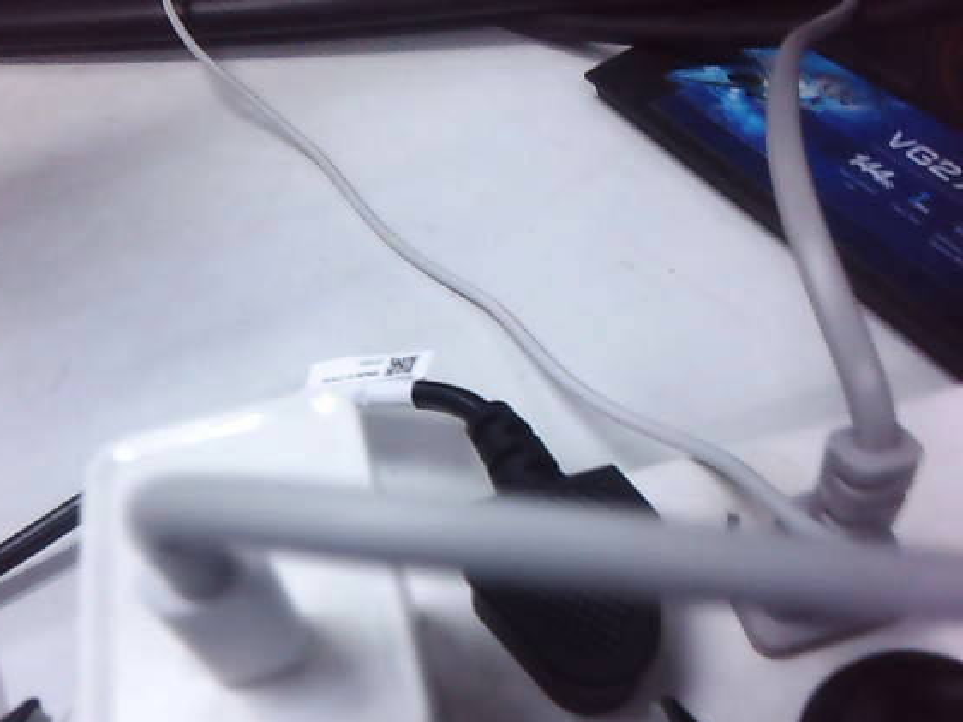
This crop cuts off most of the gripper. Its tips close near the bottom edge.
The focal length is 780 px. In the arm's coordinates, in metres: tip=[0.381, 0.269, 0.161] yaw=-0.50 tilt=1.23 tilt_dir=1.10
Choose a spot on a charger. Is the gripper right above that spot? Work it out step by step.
Charger: pixel (259, 618)
Spot straight below the gripper: (351, 712)
Error right in the picture ≈ -0.004 m
Error up in the picture ≈ -0.002 m
Picture right, in the arm's axes = (cos(yaw), sin(yaw)) = (cos(-0.50), sin(-0.50)) = (0.878, -0.479)
Picture up, in the arm's axes = (-sin(yaw), cos(yaw)) = (0.479, 0.878)
Move = error right × picture right + error up × picture up = -0.004 × (0.878, -0.479) + (-0.002) × (0.479, 0.878) = (-0.004, 0.000) m
Target = tip + move = (0.381, 0.269) + (-0.004, 0.000) = (0.377, 0.269) m
Length of the move = √((-0.004)² + 0.000²) = 0.004 m
Lined up (within 0.02 m)? 0.004 < 0.02, so yes
